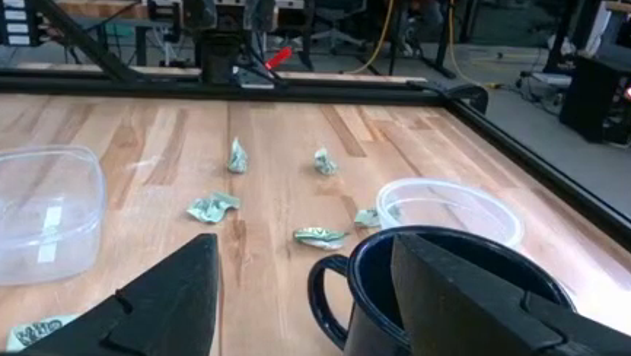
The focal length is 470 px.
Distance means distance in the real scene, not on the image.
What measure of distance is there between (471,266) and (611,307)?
34.0cm

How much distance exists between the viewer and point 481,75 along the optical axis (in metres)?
4.374

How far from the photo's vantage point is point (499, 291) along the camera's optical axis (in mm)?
79

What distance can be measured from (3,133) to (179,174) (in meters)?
0.233

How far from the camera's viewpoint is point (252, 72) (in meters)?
0.743

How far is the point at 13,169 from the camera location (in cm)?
40.1

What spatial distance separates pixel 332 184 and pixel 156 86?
0.345 meters

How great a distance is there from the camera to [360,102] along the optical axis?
0.756 metres

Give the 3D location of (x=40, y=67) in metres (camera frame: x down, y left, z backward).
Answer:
(-0.173, 0.432, -0.701)

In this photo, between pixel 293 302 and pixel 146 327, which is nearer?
pixel 146 327

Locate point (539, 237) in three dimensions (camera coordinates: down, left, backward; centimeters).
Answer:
(5.3, -20.0, -44.4)

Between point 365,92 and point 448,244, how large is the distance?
532mm

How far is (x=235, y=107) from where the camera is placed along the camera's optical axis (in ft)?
2.246

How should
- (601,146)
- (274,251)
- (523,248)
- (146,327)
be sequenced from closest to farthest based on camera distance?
(146,327), (274,251), (523,248), (601,146)

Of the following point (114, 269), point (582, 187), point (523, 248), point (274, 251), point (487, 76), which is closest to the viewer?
point (114, 269)

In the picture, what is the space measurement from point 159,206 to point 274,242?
0.116 meters

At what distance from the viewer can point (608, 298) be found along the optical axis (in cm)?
37.2

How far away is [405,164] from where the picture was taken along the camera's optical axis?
0.564m

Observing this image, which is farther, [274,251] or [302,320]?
[274,251]

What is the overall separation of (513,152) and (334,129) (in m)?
0.224

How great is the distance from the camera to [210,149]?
0.545 metres

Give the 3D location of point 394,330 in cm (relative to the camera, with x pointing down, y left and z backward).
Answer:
(6.3, -3.2, -20.0)

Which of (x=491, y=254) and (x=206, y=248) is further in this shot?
(x=491, y=254)
